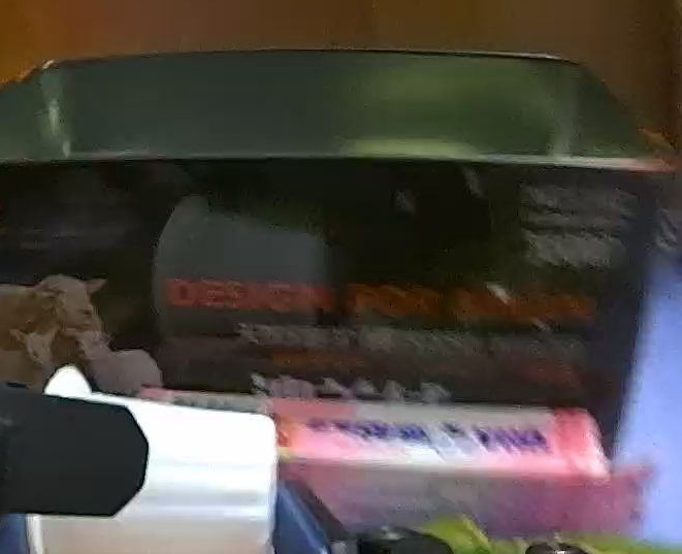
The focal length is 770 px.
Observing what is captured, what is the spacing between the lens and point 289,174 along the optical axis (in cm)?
17.4

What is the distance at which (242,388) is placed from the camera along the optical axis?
201 mm

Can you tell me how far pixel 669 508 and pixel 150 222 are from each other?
15.4cm

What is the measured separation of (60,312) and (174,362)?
0.034 m

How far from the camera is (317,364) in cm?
19.5

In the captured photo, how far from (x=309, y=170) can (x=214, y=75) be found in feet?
0.405

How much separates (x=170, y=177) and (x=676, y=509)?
0.509 ft

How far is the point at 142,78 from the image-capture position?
27.9cm

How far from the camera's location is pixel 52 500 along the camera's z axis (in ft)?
0.277

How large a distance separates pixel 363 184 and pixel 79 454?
4.00 inches

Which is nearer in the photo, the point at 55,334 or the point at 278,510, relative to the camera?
the point at 278,510

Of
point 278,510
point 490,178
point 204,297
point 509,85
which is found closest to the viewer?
point 278,510

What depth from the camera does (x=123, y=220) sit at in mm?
183

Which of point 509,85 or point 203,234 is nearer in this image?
point 203,234

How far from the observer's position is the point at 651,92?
1.185ft

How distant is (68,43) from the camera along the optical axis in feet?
1.319

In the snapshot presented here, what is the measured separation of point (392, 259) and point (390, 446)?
0.144 feet

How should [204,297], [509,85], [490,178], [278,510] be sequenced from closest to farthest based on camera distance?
1. [278,510]
2. [490,178]
3. [204,297]
4. [509,85]

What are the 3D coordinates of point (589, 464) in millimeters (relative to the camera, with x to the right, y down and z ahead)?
(61, 43, 175)

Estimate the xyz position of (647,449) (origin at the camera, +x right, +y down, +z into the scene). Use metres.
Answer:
(0.091, 0.047, 0.207)

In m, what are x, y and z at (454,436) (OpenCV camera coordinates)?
(0.029, 0.038, 0.184)

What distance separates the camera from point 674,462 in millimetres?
201

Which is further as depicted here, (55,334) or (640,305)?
(55,334)
